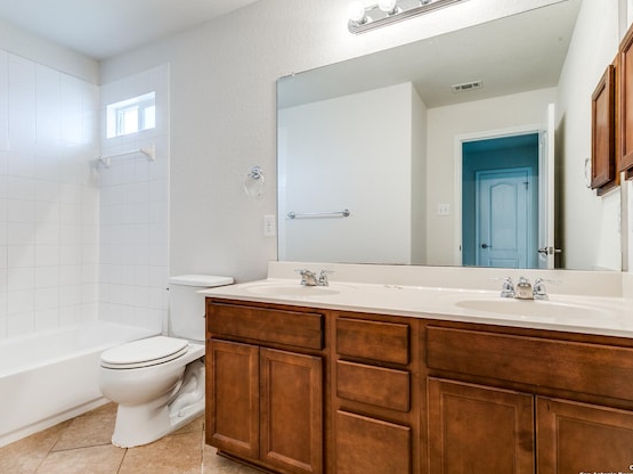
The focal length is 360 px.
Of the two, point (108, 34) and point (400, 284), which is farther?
point (108, 34)

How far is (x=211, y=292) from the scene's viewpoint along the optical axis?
1642 mm

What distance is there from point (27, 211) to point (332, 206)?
2.21 m

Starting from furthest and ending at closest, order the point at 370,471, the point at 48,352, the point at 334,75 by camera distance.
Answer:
1. the point at 48,352
2. the point at 334,75
3. the point at 370,471

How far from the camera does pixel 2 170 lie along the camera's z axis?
242 cm

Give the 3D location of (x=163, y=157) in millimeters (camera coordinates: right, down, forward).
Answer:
(-1095, -568, 2598)

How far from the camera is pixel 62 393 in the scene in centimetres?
205

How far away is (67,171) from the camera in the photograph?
2796mm

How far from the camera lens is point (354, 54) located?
189 cm

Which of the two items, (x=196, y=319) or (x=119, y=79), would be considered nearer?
(x=196, y=319)

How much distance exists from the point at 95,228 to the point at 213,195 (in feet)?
4.30

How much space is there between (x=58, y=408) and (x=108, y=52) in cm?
253

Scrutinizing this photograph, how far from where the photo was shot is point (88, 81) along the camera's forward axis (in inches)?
114

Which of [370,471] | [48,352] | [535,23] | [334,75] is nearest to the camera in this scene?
[370,471]

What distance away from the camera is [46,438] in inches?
74.8

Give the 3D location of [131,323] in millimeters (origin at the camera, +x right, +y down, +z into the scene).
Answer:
(-1419, 660, 2788)

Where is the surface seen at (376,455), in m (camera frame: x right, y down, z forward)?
(0.20, 0.73, 1.23)

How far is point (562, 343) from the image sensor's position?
983 mm

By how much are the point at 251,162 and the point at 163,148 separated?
81 centimetres

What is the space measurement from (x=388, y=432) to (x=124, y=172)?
8.66 ft

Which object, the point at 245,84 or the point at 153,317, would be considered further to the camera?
the point at 153,317

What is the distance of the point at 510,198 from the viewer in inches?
61.2

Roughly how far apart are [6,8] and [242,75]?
1547 mm
